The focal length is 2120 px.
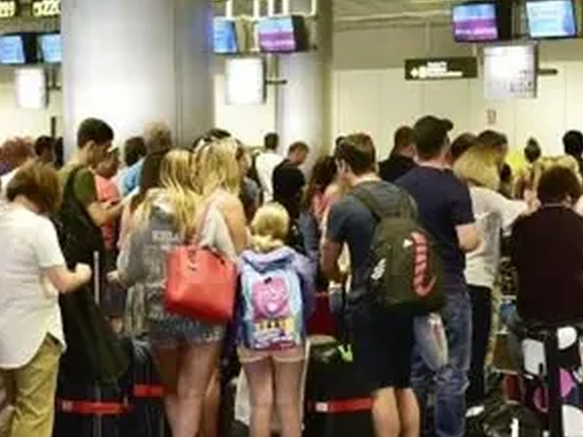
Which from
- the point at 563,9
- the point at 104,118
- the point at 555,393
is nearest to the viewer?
the point at 555,393

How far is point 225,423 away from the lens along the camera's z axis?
38.7 ft

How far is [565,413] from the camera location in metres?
12.3

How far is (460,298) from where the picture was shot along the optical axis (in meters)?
11.4

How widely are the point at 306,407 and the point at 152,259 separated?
1.28 metres

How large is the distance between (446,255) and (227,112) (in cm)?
2428

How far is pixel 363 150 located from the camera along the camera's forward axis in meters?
10.8

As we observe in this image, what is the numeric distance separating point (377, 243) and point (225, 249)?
2.47ft

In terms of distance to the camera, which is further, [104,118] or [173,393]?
[104,118]

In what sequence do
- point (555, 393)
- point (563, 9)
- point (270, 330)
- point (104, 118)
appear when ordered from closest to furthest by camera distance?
point (270, 330), point (555, 393), point (104, 118), point (563, 9)

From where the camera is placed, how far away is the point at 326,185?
13.3m

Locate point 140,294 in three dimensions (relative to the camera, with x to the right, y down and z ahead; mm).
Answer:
(-765, 385, 10729)

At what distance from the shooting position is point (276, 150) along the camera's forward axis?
1006 inches

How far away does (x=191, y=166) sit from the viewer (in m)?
10.7

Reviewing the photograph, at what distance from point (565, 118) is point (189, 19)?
707 inches

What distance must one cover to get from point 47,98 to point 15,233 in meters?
21.3

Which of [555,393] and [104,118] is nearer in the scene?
[555,393]

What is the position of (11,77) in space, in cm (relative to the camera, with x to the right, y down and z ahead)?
(-523, -263, 3950)

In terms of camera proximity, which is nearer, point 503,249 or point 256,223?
point 256,223

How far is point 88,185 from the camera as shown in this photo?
1125 cm

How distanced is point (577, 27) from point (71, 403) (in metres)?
12.7

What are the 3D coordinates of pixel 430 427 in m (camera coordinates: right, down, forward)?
(0.78, 1.17, 11.84)

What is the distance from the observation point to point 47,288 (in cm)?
980
